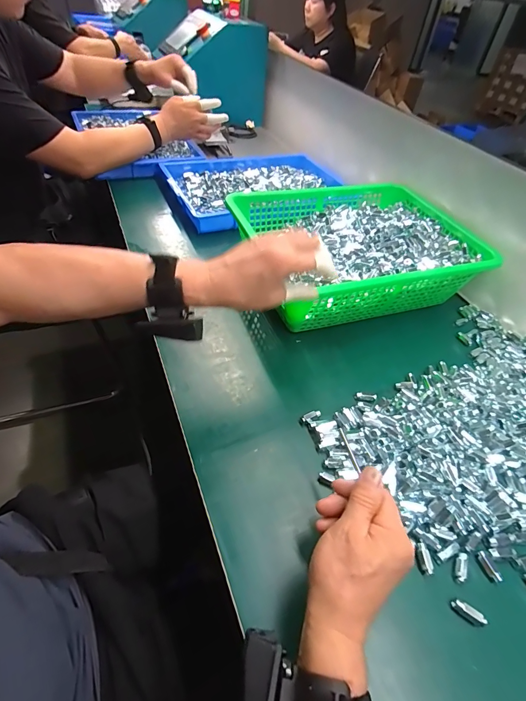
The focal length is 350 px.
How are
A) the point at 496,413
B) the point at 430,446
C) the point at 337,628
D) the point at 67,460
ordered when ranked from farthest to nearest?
1. the point at 67,460
2. the point at 496,413
3. the point at 430,446
4. the point at 337,628

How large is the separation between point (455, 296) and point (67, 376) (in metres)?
1.276

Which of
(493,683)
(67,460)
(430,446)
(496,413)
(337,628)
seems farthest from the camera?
(67,460)

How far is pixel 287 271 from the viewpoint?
0.372 m

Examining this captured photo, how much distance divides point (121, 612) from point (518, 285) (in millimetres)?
764

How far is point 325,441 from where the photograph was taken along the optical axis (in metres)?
0.432

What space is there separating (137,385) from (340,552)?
1129 millimetres

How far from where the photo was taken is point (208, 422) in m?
0.451

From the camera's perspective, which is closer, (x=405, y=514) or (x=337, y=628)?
(x=337, y=628)

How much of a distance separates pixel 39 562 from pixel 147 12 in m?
2.068

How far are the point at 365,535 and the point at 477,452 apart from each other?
0.759ft

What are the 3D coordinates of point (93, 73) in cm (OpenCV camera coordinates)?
(-44.9, -73.3, 93.9)

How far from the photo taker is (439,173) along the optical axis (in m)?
0.717

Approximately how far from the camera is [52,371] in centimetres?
131.5

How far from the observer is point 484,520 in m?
0.382

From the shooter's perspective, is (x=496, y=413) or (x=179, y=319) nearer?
(x=179, y=319)

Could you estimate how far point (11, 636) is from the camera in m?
0.309

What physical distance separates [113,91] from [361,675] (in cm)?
130.6

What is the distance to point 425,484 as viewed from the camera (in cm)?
39.8

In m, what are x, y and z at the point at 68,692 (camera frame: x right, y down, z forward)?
(-0.186, 0.328, 0.340)

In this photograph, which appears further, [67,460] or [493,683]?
[67,460]

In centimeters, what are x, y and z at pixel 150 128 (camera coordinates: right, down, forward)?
(-27.2, -53.8, 85.8)

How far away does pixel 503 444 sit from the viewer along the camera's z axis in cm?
45.4
